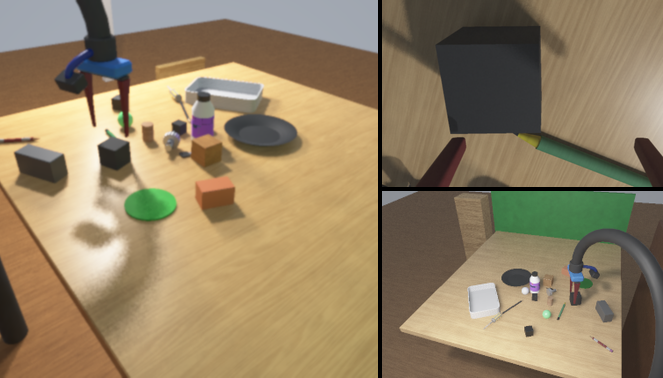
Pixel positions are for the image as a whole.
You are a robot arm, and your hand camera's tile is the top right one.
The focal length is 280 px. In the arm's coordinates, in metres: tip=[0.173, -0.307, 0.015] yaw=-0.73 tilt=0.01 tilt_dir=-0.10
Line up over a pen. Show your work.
Pen: pixel (585, 160)
Going straight down, the gripper lands at: (548, 97)
Offset right in the image: about 0.027 m
Offset up in the image: about -0.045 m
Image right, in the arm's axes = (cos(yaw), sin(yaw)) = (cos(-0.73), sin(-0.73)) = (0.745, -0.667)
Image up, in the arm's axes = (-sin(yaw), cos(yaw)) = (0.667, 0.745)
Move = offset right * image right + offset up * image up = 0.027 * (0.745, -0.667) + (-0.045) * (0.667, 0.745) = (-0.010, -0.052) m
Goal = tip + move = (0.173, -0.307) + (-0.010, -0.052) = (0.163, -0.359) m
Length of the move = sqrt((-0.010)^2 + (-0.052)^2) = 0.053 m
Lined up already (within 0.02 m)? 0.053 >= 0.02, so no
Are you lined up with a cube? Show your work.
Cube: pixel (492, 79)
Going straight down, the gripper lands at: (548, 97)
Offset right in the image: about -0.028 m
Offset up in the image: about 0.030 m
Image right, in the arm's axes = (cos(yaw), sin(yaw)) = (cos(-0.73), sin(-0.73)) = (0.745, -0.667)
Image up, in the arm's axes = (-sin(yaw), cos(yaw)) = (0.667, 0.745)
Move = offset right * image right + offset up * image up = -0.028 * (0.745, -0.667) + 0.030 * (0.667, 0.745) = (-0.001, 0.041) m
Goal = tip + move = (0.173, -0.307) + (-0.001, 0.041) = (0.172, -0.266) m
Length of the move = sqrt((-0.001)^2 + 0.041^2) = 0.041 m
Lined up (within 0.02 m)? 0.041 >= 0.02, so no
